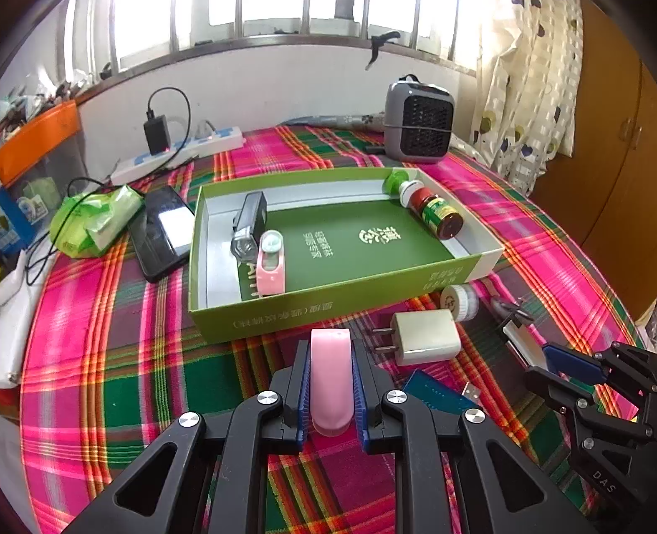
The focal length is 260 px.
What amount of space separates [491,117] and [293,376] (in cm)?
70.0

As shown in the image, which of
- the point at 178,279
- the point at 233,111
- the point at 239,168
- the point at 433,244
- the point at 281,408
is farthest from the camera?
the point at 233,111

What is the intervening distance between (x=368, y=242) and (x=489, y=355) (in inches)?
5.30

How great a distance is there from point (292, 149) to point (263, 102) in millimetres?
190

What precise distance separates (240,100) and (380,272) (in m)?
0.480

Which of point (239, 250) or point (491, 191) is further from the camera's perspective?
point (491, 191)

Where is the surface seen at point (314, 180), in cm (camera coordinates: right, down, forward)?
(-1.3, -8.5, 24.3)

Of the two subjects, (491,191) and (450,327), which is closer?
(450,327)

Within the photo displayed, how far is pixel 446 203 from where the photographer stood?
0.738 feet

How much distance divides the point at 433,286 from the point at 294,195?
0.507ft

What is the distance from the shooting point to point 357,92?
0.494m

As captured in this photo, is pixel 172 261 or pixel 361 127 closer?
pixel 172 261

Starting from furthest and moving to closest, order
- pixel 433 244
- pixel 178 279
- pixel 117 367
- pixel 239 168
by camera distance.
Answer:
pixel 239 168, pixel 433 244, pixel 178 279, pixel 117 367

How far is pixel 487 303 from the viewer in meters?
0.184

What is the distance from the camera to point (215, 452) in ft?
0.189

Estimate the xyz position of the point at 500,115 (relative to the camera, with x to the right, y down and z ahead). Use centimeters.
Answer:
(43.3, -39.1, 45.8)

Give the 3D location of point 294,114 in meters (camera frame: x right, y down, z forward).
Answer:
(-0.075, -0.338, 0.494)

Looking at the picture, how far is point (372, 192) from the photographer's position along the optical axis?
274 millimetres

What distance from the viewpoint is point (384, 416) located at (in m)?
0.069

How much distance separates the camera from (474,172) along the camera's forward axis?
384mm

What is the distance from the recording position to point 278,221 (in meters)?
0.227

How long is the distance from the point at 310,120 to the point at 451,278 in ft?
1.475
